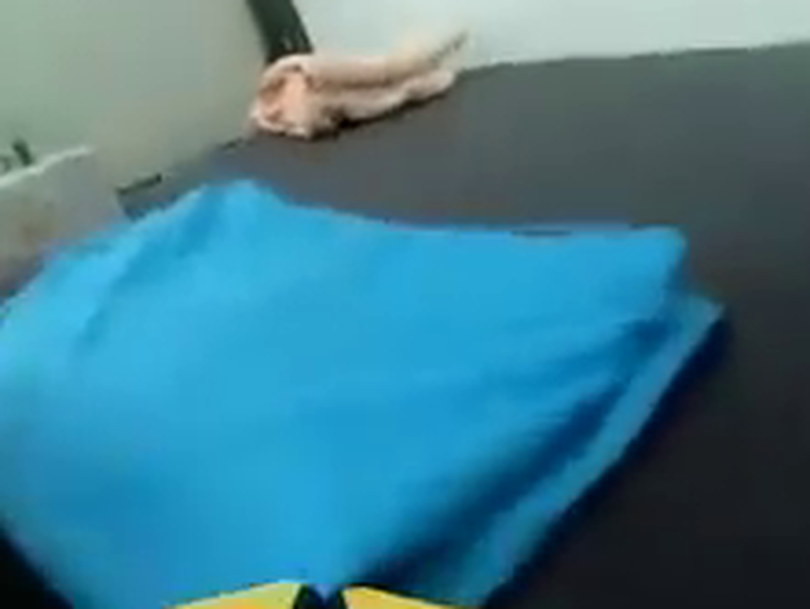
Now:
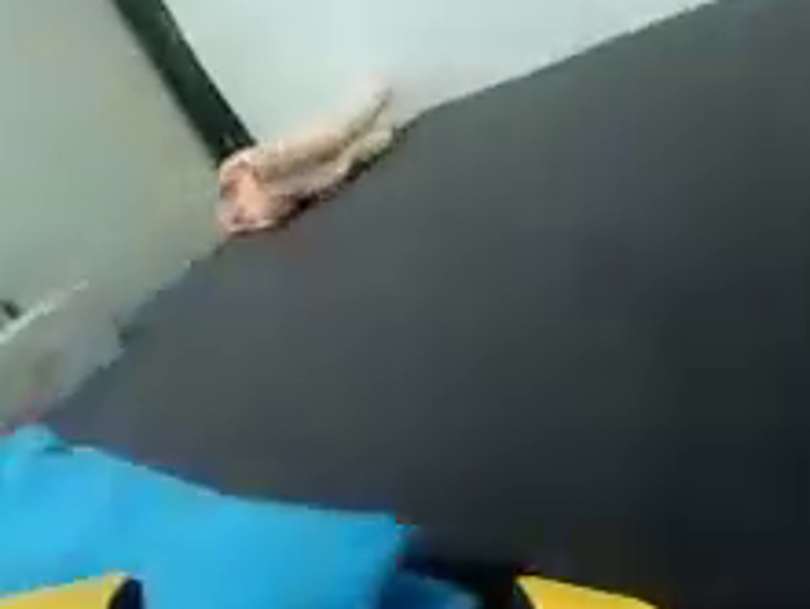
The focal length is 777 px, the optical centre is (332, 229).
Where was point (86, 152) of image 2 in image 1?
[137, 13]
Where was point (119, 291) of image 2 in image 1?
[130, 162]
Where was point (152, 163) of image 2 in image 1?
[201, 43]
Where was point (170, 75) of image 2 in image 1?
out of view
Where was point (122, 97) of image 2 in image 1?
out of view
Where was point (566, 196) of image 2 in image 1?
[624, 197]
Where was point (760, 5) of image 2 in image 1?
out of view
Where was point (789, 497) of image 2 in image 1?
moved
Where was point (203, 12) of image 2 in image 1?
out of view
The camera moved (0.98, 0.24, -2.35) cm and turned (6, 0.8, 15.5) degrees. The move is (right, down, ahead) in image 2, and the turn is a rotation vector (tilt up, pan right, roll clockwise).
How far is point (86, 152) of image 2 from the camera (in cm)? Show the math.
Match in image 1: (137, 13)
Lens distortion: too large to triangulate
Estimated depth ≈ 100.7 cm
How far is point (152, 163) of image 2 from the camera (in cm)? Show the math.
Match in image 1: (201, 43)
Lens distortion: small
With the camera's turn undone = (201, 43) rotated by (-6, -0.8, -15.5) degrees = (159, 168)
Disparity in x = 159 - 152 = 7 px, too small to triangulate
Estimated depth ≈ 106.0 cm
